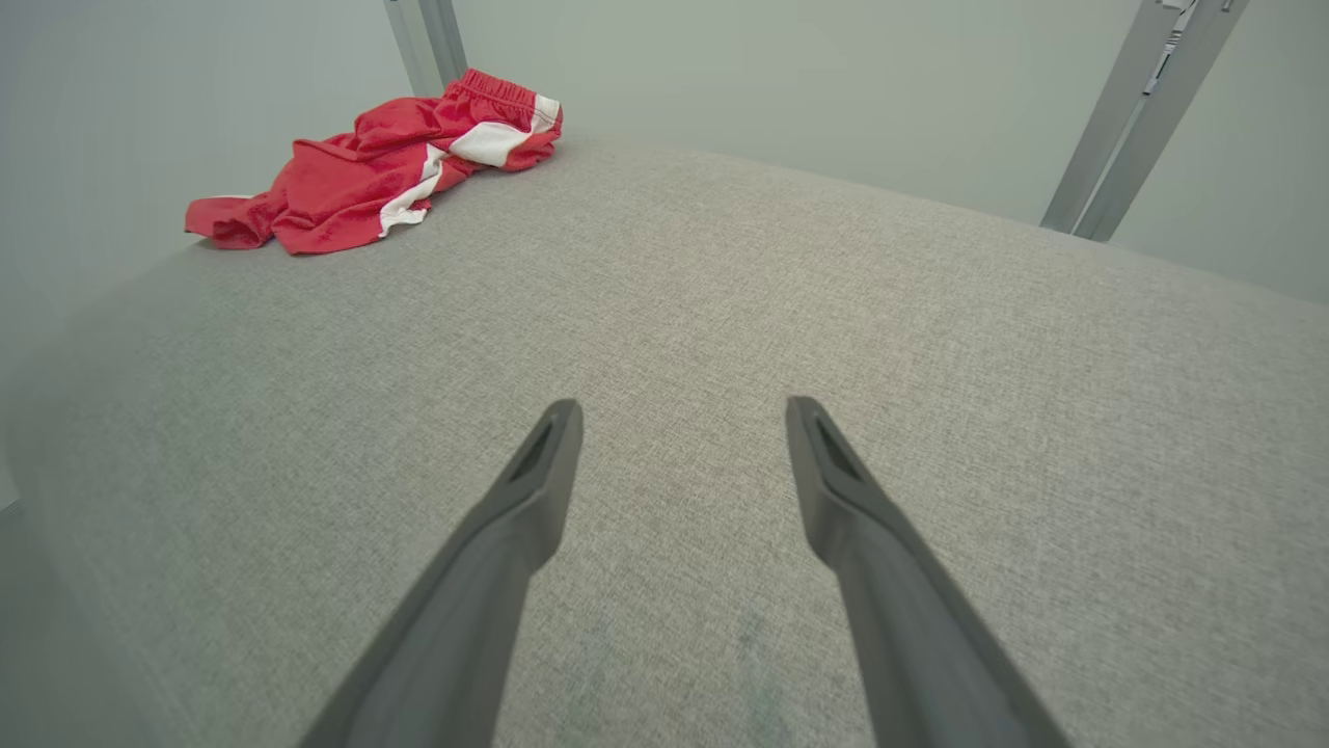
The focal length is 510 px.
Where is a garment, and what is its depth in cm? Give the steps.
Location: (363, 177)
Edge pixels: (211, 244), (550, 99)
Size in the image = sqrt((550 - 211)^2 + (244 - 99)^2) = 369 px
Real size ≈ 27.2 cm
Depth = focal length * real size / size in the image = 510 * 27.2 / 369 = 37.6 cm
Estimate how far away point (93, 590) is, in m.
0.206
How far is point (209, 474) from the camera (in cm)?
22.6
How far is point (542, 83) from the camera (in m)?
0.864
